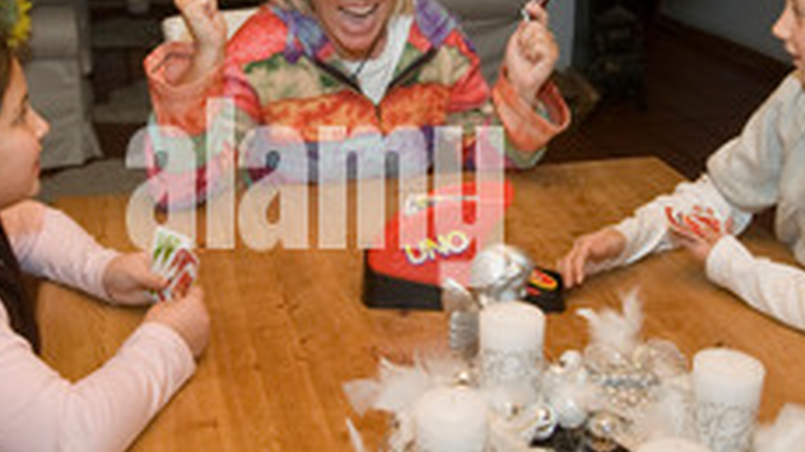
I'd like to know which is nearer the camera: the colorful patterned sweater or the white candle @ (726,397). white candle
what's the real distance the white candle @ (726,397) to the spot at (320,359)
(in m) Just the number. 0.50
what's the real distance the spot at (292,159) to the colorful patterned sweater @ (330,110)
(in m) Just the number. 0.09
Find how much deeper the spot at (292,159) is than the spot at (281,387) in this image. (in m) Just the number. 0.70
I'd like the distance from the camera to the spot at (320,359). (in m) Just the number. 1.97
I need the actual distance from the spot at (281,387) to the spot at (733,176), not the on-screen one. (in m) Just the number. 0.77
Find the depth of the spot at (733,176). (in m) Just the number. 2.33
